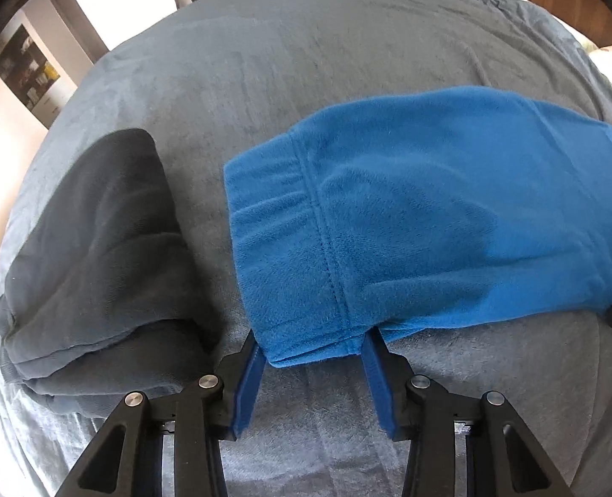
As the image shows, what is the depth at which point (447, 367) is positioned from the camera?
107 millimetres

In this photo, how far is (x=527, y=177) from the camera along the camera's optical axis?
0.394 ft

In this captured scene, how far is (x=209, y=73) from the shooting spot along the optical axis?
244 millimetres

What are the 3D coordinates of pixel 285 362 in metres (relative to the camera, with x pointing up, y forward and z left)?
(-0.048, 0.102, 0.009)

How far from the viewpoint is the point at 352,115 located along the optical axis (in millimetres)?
136

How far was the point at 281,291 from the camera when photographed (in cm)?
10.2

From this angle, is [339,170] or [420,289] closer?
[420,289]

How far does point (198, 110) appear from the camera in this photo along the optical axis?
0.701 feet

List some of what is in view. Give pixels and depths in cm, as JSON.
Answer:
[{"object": "folded garment", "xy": [100, 255], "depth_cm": 10.6}, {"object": "bed", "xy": [274, 77], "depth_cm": 21.4}, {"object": "pants", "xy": [423, 217], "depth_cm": 10.7}]

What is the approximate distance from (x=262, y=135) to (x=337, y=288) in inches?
5.43

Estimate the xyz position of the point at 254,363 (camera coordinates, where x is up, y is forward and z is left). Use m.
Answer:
(-0.042, 0.088, 0.019)

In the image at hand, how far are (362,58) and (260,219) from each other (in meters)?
0.221

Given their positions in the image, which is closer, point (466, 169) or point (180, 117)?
point (466, 169)

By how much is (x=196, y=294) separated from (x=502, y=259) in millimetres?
160

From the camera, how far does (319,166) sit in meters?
0.124

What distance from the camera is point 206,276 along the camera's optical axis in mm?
147

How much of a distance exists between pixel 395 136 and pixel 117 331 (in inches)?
7.31

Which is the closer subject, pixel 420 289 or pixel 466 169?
pixel 420 289
